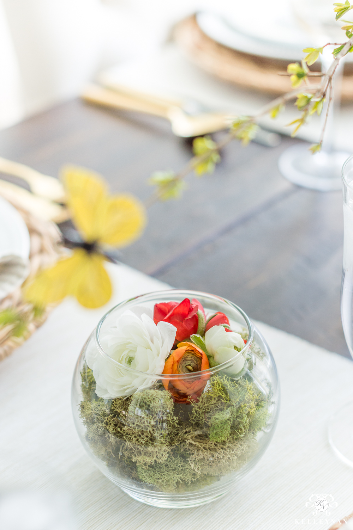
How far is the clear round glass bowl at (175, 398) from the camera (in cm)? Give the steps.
Edges: (175, 290), (175, 507)
Actual size: about 14.0 cm
Size in the image = 507 - 290 = 217 px
Focal length: about 1150 px
Distance from the camera = focal length * actual size / size in the image = 1150 * 14.0 / 217 = 74.2 cm
